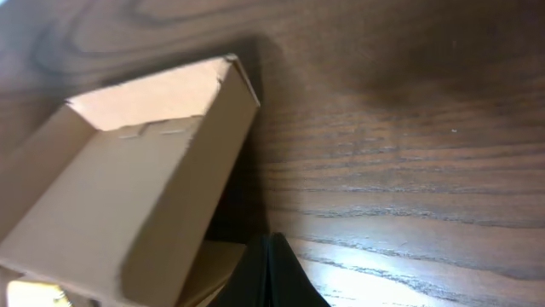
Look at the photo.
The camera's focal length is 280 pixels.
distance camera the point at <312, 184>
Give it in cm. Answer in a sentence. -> The distance from the camera to the point at <312, 184> is 18.8 cm.
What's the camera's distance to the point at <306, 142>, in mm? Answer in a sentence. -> Measured from the camera, the point at <306, 142> is 188 mm away.
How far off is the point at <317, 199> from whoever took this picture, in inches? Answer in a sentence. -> The z-distance from the camera to the point at <317, 199> is 7.4 in.
